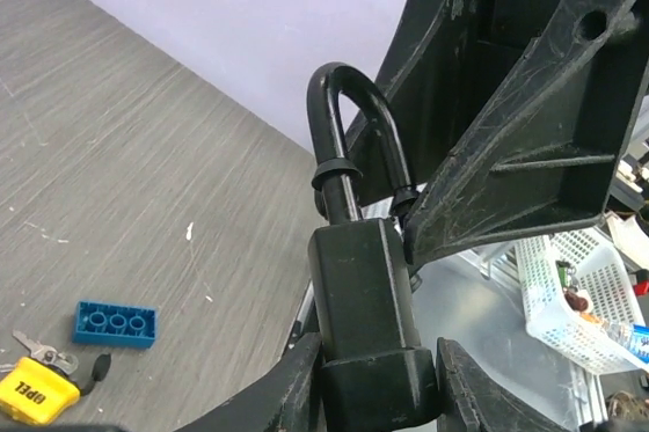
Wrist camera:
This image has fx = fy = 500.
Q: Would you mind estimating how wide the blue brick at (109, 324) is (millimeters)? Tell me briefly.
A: Close to 37 mm.
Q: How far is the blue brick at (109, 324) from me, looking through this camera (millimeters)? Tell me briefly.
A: Approximately 435 mm.
